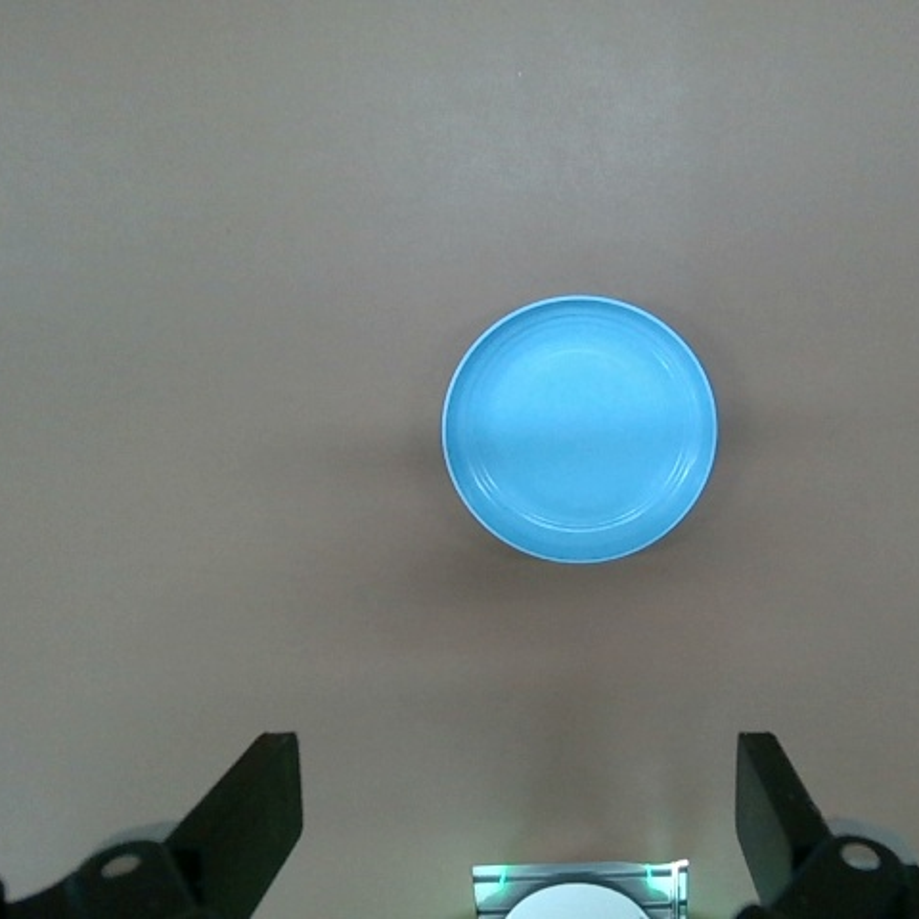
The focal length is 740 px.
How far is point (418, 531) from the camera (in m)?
0.58
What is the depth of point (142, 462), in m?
0.56
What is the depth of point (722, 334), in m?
0.54
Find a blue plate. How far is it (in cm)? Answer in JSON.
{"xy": [581, 422], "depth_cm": 54.9}
